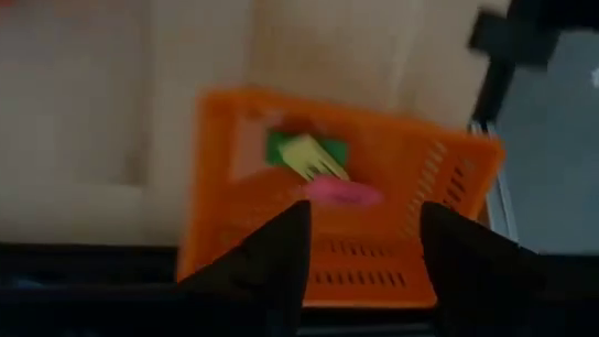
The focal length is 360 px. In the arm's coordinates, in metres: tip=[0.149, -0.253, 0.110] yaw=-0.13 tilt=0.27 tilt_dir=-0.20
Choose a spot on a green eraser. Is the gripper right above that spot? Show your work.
Green eraser: at (334, 147)
Spot straight below the gripper: (301, 120)
Error right in the picture ≈ 0.019 m
Error up in the picture ≈ -0.019 m
Picture right, in the arm's axes = (cos(yaw), sin(yaw)) = (cos(-0.13), sin(-0.13)) = (0.992, -0.130)
Picture up, in the arm's axes = (-sin(yaw), cos(yaw)) = (0.130, 0.992)
Move = error right × picture right + error up × picture up = 0.019 × (0.992, -0.130) + (-0.019) × (0.130, 0.992) = (0.016, -0.021) m
Goal = tip + move = (0.149, -0.253) + (0.016, -0.021) = (0.165, -0.274) m
Distance to move = √(0.016² + (-0.021)²) = 0.026 m
Lined up (within 0.02 m)? 0.026 ≥ 0.02, so no
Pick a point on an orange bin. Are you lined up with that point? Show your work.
Orange bin: at (425, 163)
Spot straight below the gripper: (301, 120)
Error right in the picture ≈ 0.078 m
Error up in the picture ≈ -0.032 m
Picture right, in the arm's axes = (cos(yaw), sin(yaw)) = (cos(-0.13), sin(-0.13)) = (0.992, -0.130)
Picture up, in the arm's axes = (-sin(yaw), cos(yaw)) = (0.130, 0.992)
Move = error right × picture right + error up × picture up = 0.078 × (0.992, -0.130) + (-0.032) × (0.130, 0.992) = (0.073, -0.042) m
Goal = tip + move = (0.149, -0.253) + (0.073, -0.042) = (0.222, -0.295) m
Distance to move = √(0.073² + (-0.042)²) = 0.084 m
Lined up (within 0.02 m)? 0.084 ≥ 0.02, so no
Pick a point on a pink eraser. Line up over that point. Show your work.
Pink eraser: at (329, 191)
Spot straight below the gripper: (301, 120)
Error right in the picture ≈ 0.013 m
Error up in the picture ≈ -0.043 m
Picture right, in the arm's axes = (cos(yaw), sin(yaw)) = (cos(-0.13), sin(-0.13)) = (0.992, -0.130)
Picture up, in the arm's axes = (-sin(yaw), cos(yaw)) = (0.130, 0.992)
Move = error right × picture right + error up × picture up = 0.013 × (0.992, -0.130) + (-0.043) × (0.130, 0.992) = (0.007, -0.044) m
Goal = tip + move = (0.149, -0.253) + (0.007, -0.044) = (0.156, -0.297) m
Distance to move = √(0.007² + (-0.044)²) = 0.045 m
Lined up already (within 0.02 m)? 0.045 ≥ 0.02, so no
